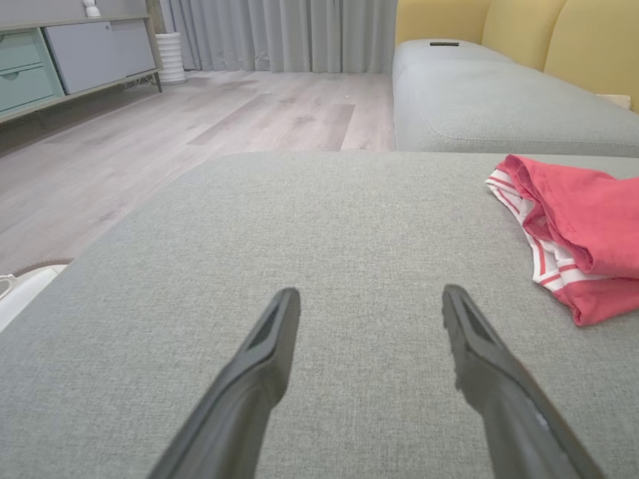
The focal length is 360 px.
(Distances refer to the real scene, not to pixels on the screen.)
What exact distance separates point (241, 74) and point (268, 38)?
456 millimetres

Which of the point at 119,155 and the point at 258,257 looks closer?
the point at 258,257

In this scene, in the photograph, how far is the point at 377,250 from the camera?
0.290 m

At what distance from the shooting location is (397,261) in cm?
27.7

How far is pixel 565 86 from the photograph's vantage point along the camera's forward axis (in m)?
0.987

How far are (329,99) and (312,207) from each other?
8.075 feet

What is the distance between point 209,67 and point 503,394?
441.1cm

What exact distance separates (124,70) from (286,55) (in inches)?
67.10

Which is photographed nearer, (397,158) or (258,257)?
(258,257)

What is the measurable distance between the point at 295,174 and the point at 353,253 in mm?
189

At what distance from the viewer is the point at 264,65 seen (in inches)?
151.32

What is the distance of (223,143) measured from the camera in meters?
1.840

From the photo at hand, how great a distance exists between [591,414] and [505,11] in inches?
99.65

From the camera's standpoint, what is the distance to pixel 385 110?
7.668 feet

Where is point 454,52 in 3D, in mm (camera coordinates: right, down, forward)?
(646, -900, 1718)

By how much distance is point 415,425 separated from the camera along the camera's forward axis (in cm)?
18.0

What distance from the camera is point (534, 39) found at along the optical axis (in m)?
1.572

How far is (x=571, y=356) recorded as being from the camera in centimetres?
19.6

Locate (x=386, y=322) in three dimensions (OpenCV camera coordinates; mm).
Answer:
(44, 54, 232)

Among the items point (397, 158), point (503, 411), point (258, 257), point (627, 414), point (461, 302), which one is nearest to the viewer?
point (503, 411)

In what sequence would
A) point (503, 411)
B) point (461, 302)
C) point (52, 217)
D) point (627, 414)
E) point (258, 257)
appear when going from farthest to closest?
point (52, 217)
point (258, 257)
point (627, 414)
point (461, 302)
point (503, 411)

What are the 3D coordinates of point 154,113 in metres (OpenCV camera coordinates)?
(-0.997, -0.764, 2.389)

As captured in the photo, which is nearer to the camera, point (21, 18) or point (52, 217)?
point (52, 217)
